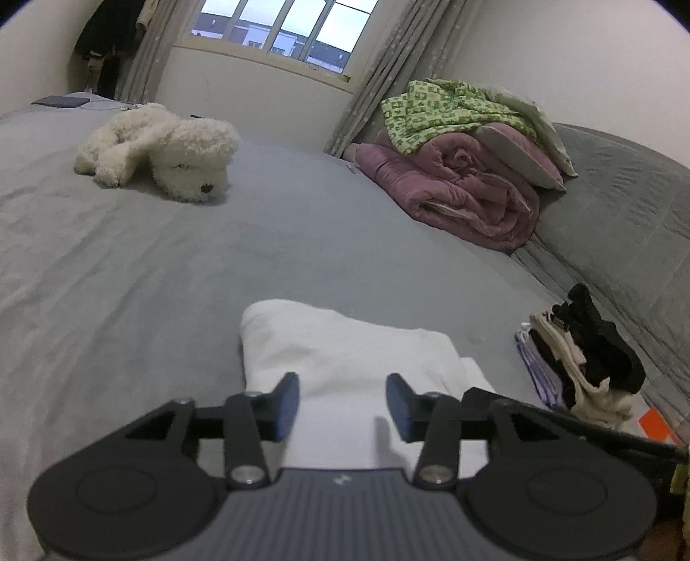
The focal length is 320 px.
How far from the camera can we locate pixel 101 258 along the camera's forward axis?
0.707 feet

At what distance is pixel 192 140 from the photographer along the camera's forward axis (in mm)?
337

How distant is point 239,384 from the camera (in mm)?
187

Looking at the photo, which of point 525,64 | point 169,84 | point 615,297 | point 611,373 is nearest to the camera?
point 611,373

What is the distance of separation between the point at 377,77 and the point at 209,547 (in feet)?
7.687

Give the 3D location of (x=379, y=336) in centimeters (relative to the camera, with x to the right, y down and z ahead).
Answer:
(2.5, 2.2, 21.8)

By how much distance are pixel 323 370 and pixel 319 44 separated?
255.7cm

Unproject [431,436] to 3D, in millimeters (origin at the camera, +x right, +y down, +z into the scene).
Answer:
(23, 35, 77)

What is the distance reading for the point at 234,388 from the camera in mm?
182

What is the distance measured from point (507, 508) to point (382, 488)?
0.026 metres

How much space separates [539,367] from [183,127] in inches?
21.79

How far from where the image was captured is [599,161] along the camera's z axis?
752 millimetres

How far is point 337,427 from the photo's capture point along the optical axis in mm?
148

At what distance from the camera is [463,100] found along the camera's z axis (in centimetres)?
84.0

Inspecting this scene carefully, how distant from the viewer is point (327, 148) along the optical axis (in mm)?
2059

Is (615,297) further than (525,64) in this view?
No

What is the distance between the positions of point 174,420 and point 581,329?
41.8 cm

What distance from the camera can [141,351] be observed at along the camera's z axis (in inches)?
6.69

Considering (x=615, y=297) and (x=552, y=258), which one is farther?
(x=552, y=258)

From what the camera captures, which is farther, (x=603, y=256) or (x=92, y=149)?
(x=603, y=256)

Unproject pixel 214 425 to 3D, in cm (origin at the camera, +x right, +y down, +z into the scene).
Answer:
(-3.9, 3.6, 8.6)

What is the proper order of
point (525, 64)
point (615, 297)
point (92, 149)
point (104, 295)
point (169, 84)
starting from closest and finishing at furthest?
1. point (104, 295)
2. point (92, 149)
3. point (615, 297)
4. point (525, 64)
5. point (169, 84)

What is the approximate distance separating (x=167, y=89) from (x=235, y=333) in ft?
7.975
